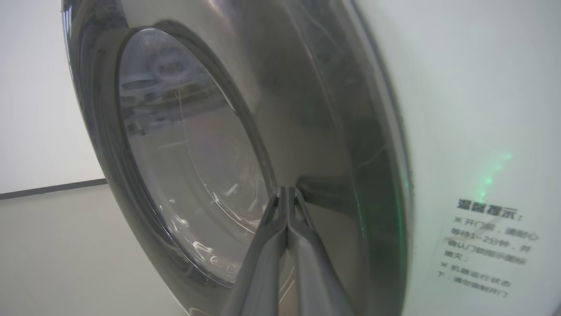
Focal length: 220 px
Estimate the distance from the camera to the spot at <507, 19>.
2.0 inches
